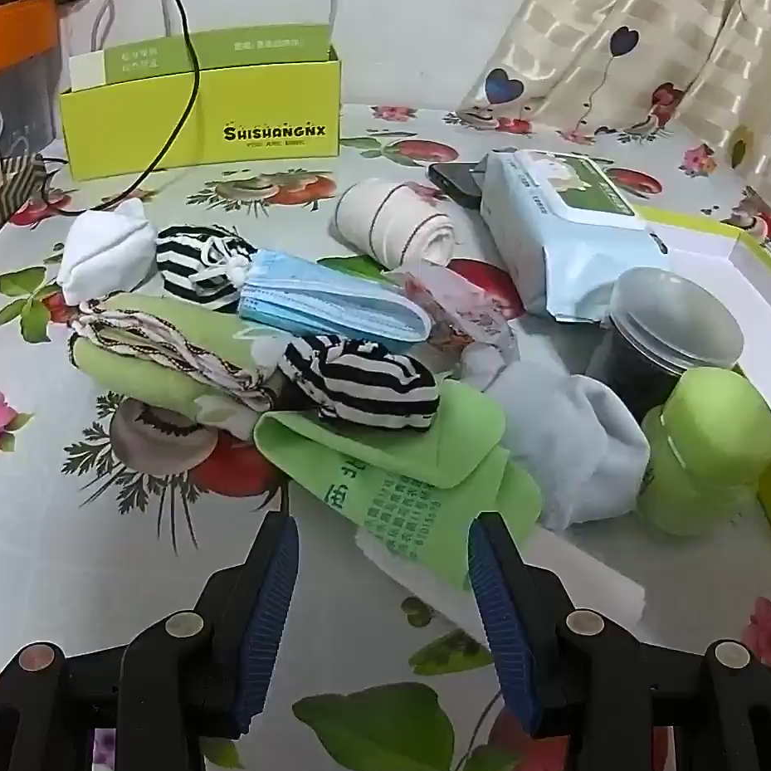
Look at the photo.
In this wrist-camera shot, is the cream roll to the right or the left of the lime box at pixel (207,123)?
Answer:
Right
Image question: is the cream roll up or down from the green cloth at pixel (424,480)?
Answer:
Up
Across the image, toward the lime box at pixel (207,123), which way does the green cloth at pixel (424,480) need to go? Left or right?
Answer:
Left
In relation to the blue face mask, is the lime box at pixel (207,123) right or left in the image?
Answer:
Left
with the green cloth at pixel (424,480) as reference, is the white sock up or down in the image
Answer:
Up
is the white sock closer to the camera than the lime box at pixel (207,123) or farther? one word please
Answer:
Closer
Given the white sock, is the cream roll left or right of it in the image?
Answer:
Right
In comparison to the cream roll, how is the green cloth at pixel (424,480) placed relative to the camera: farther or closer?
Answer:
Closer
